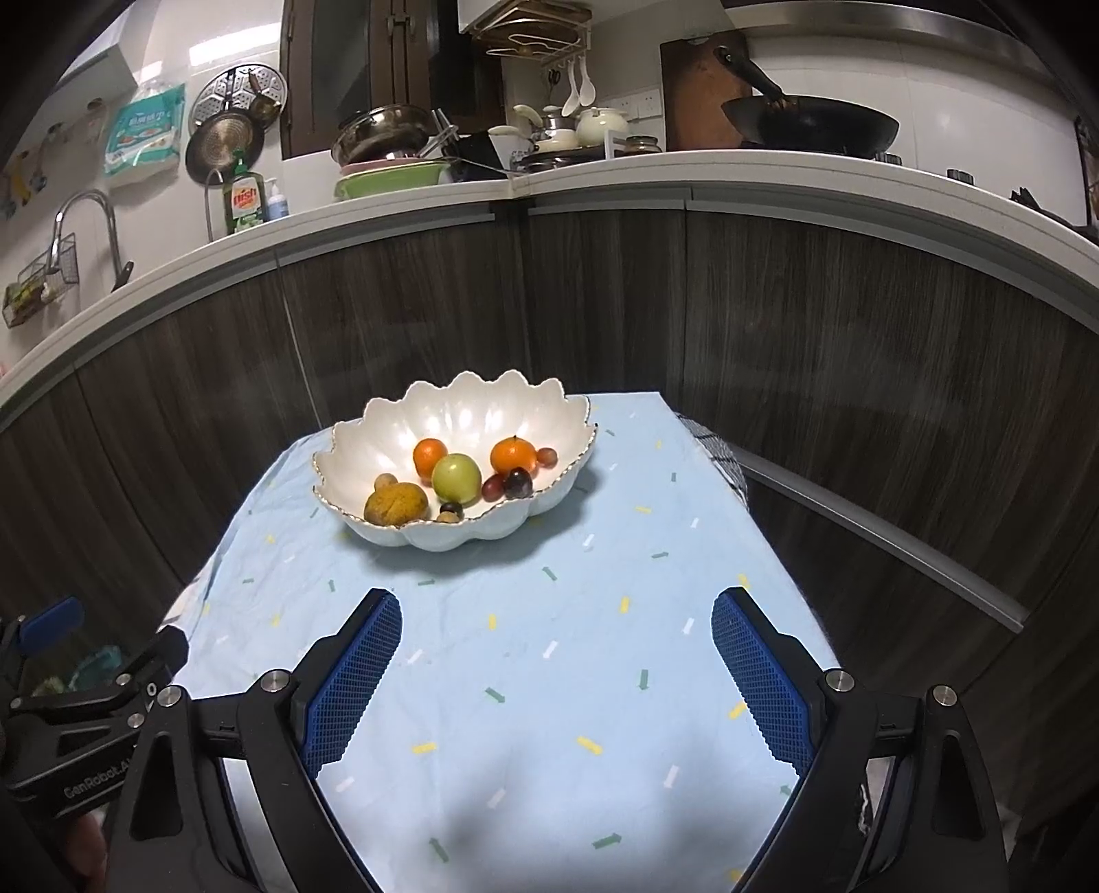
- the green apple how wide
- 0.047 metres
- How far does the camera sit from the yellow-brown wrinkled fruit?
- 0.344 metres
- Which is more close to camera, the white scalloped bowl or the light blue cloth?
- The light blue cloth
